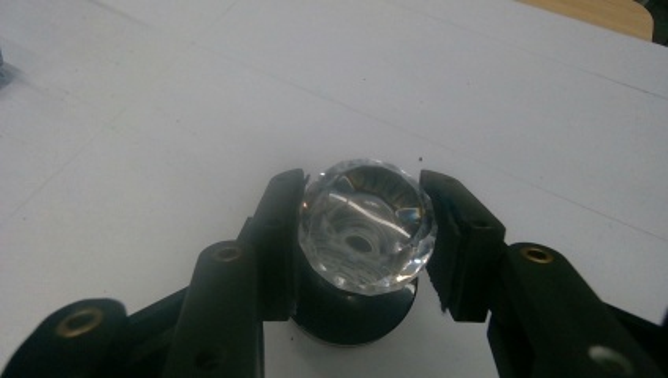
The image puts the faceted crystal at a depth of 88mm.
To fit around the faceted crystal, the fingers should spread 34mm.
